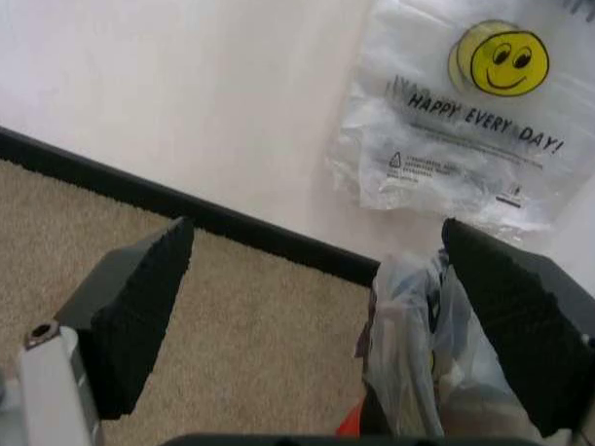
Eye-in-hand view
Kindly provide the distance between the point at (235, 340) and the point at (13, 235).
[A] 36.0 cm [B] 16.4 cm [C] 3.4 cm [D] 7.5 cm
A
the camera and the point at (235, 340) less than 120 cm apart?
[A] No [B] Yes
B
How far off is the point at (338, 176) from whoever took this picture?
[A] 42.0 cm [B] 22.2 cm
A
depth of the point at (13, 235)
[A] 46.9 cm [B] 26.5 cm [C] 82.9 cm [D] 15.0 cm
A
What's the depth to the point at (278, 385)?
[A] 295.8 cm [B] 160.3 cm [C] 47.1 cm [D] 86.8 cm
C
